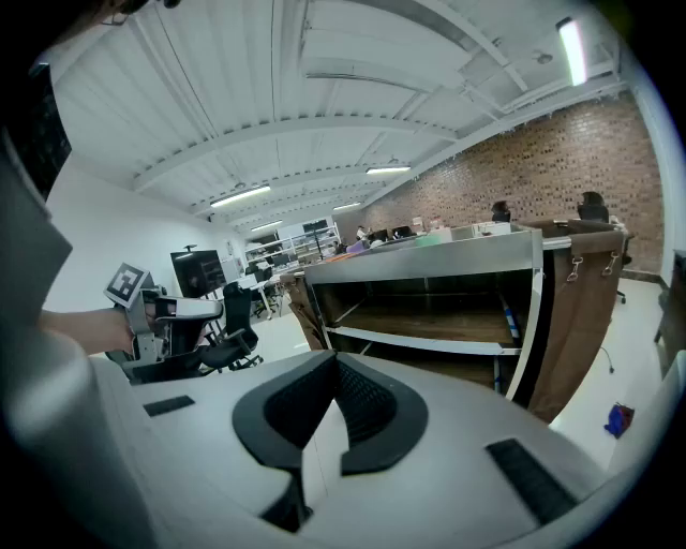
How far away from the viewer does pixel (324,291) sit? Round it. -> roughly 74 centimeters
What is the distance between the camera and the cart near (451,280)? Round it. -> roughly 68 centimeters
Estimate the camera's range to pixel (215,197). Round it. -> roughly 290 centimeters
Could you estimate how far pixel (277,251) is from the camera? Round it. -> roughly 506 centimeters
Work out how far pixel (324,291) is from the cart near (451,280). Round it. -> roughly 61 centimeters
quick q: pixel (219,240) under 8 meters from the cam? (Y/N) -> Y
